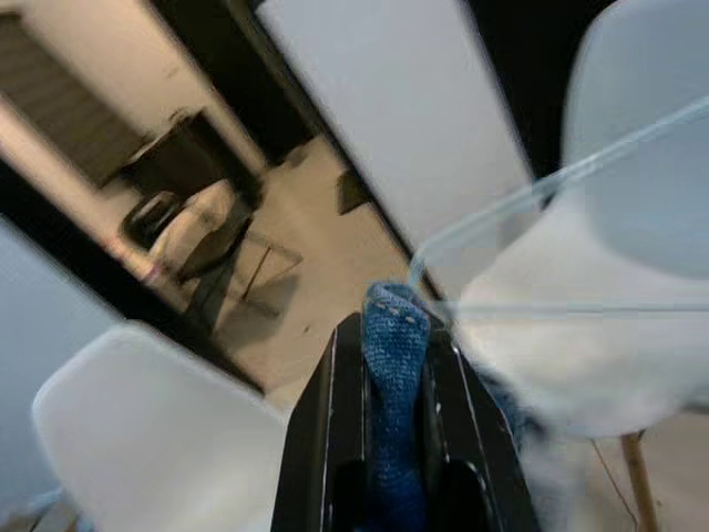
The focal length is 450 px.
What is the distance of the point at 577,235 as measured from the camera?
0.991 m

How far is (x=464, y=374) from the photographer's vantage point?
7.9 centimetres

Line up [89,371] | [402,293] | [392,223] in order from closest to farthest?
[402,293] < [89,371] < [392,223]

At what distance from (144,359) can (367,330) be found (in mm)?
858

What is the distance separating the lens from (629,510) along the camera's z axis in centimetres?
88.0

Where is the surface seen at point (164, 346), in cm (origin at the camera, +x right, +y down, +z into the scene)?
(-35.8, 15.3, 83.5)

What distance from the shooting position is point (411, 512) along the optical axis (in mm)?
72

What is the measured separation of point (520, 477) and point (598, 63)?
97.3 cm

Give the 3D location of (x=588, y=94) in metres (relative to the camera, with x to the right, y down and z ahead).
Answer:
(0.449, -0.328, 0.871)

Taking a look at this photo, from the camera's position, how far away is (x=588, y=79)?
0.862m

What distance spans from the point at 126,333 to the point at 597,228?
971 millimetres

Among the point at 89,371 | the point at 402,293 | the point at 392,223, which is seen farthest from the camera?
the point at 392,223

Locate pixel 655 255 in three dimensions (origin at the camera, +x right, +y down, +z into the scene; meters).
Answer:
(0.565, -0.016, 0.852)

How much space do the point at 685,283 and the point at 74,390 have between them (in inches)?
44.18

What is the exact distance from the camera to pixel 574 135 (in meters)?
0.932

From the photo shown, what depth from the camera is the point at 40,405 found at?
0.809 meters

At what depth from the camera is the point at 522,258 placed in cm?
98.8

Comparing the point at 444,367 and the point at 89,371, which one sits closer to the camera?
the point at 444,367

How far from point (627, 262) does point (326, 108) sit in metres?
0.747

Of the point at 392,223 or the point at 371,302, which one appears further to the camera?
the point at 392,223

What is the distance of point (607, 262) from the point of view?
926mm

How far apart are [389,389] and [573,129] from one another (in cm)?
100.2

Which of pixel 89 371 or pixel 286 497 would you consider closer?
pixel 286 497
